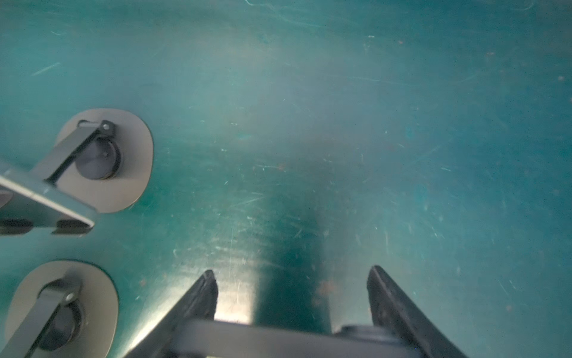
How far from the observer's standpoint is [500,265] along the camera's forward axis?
0.168 meters

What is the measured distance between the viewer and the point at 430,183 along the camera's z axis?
0.566 feet

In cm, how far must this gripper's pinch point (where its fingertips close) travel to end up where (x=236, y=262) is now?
8.2

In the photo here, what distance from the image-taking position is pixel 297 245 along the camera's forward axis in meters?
0.164

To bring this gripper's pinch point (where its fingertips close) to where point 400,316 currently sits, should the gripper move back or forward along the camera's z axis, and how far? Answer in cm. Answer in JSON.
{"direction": "back", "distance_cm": 2.7}

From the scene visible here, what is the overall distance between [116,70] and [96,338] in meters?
0.203

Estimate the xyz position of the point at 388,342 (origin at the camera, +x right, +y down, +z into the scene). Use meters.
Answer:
(0.034, 0.057, 0.069)

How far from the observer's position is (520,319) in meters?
0.165

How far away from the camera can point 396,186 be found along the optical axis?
0.562 ft

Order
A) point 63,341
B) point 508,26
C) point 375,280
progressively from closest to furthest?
point 375,280, point 63,341, point 508,26

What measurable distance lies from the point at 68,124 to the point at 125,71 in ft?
0.204

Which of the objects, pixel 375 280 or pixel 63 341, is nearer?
pixel 375 280

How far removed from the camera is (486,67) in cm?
18.5

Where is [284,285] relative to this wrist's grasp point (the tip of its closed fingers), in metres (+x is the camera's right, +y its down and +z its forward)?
(-0.001, 0.040, 0.067)

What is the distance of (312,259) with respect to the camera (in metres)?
0.164

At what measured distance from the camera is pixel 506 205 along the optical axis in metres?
0.173

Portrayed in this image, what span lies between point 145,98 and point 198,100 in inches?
1.79

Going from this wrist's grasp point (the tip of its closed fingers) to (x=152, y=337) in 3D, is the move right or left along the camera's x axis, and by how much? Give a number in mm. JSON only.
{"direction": "left", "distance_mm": 39}

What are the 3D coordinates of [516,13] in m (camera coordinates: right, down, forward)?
(0.220, -0.136, 0.191)

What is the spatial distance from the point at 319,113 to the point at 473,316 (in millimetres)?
202

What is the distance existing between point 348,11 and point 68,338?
341 millimetres

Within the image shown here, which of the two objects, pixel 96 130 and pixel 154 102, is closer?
pixel 96 130

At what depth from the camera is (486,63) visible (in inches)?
7.29

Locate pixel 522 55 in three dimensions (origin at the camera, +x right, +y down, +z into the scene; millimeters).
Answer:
(221, -95, 187)

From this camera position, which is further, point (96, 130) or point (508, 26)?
point (508, 26)

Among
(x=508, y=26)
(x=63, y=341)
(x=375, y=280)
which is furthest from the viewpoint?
(x=508, y=26)

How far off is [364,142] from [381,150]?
0.016 metres
